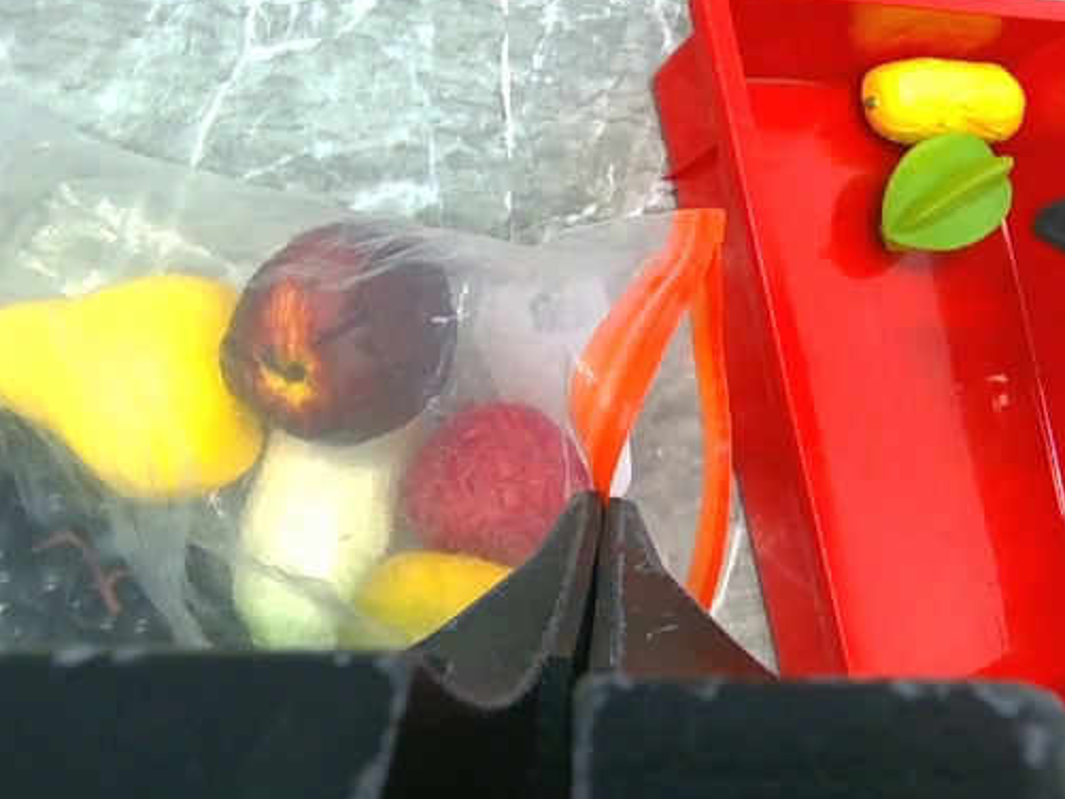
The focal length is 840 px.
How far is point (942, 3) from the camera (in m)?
0.426
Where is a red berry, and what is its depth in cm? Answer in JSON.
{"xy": [485, 481], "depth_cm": 27.9}
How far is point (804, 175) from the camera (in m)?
0.468
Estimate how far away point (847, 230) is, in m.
0.480
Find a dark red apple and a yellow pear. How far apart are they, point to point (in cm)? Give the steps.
Dark red apple: pixel (336, 332), depth ≈ 28.1 cm
Yellow pear: pixel (109, 381), depth ≈ 25.8 cm
Offset across the image ≈ 6.6 cm
Depth offset = 28.1 - 25.8 = 2.3 cm
Straight-line distance = sqrt(offset across the image^2 + depth offset^2) = sqrt(6.6^2 + 2.3^2) = 7.0 cm
